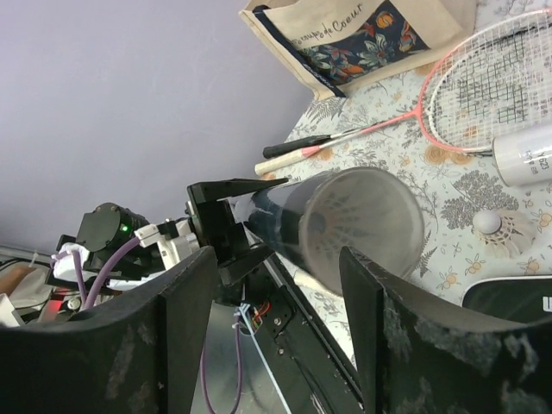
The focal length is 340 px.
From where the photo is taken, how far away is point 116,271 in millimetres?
408

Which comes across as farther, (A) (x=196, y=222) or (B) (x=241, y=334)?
(B) (x=241, y=334)

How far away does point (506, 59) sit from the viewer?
19.27 inches

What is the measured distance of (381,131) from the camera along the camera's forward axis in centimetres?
62.6

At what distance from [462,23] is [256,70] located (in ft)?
1.384

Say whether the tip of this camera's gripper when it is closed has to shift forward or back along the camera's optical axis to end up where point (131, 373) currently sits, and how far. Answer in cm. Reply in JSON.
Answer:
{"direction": "back", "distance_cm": 8.1}

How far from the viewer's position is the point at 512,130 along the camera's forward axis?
1.484ft

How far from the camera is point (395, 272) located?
178mm

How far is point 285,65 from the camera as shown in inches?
28.41

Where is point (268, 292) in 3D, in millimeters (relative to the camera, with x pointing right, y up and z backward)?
(-22, -169, -695)

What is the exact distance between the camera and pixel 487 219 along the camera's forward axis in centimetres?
38.0

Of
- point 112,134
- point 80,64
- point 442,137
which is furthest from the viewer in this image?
point 112,134

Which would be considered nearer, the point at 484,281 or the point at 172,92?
the point at 484,281

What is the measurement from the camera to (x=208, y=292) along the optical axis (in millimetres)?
137

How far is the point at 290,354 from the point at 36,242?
62.7 cm

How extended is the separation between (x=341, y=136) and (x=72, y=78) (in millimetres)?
534

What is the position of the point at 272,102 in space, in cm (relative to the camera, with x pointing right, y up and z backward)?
(-1.8, 26.6, -82.8)

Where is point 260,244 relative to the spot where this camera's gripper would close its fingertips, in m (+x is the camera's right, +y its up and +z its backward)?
(-0.022, -0.022, -0.261)

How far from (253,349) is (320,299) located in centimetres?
19.5

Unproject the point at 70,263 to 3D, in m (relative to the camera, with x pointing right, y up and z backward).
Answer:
(-0.343, -0.087, -0.548)

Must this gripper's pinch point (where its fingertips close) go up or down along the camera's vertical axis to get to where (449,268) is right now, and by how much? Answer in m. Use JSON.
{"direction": "down", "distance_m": 0.060}

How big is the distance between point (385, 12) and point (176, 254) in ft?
1.559

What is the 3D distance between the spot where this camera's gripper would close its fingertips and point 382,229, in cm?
7.2

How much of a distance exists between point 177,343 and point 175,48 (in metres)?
0.713

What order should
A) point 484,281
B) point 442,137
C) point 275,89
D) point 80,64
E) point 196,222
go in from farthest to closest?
point 275,89, point 80,64, point 442,137, point 484,281, point 196,222

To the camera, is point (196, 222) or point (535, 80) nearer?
point (196, 222)

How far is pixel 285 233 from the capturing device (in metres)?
0.194
